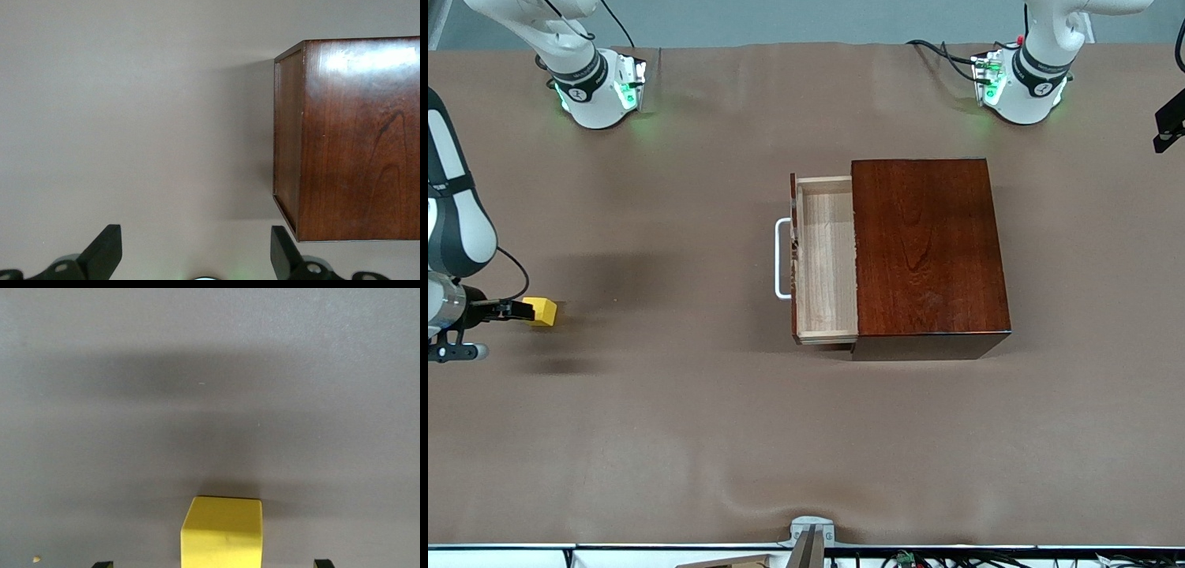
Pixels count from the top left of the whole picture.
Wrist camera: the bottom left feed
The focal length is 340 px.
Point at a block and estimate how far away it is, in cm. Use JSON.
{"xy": [221, 549], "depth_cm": 19.9}
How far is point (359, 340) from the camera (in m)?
0.209
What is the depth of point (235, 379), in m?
0.221
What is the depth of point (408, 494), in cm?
23.5
